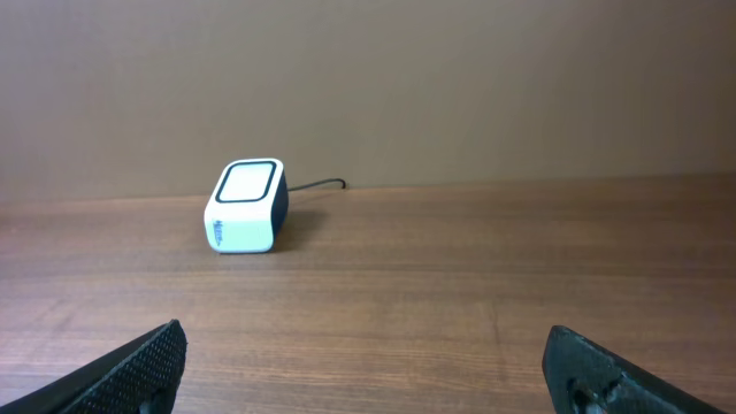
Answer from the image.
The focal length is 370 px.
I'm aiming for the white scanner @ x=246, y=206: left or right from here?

Left.

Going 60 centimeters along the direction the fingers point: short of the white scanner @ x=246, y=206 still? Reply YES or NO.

NO.

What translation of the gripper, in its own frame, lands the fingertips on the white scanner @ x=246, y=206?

15.2 centimeters left, 12.6 centimeters down, 35.6 centimeters forward.

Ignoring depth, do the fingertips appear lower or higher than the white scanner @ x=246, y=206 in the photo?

Lower.

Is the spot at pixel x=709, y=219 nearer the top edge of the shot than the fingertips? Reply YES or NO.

YES.

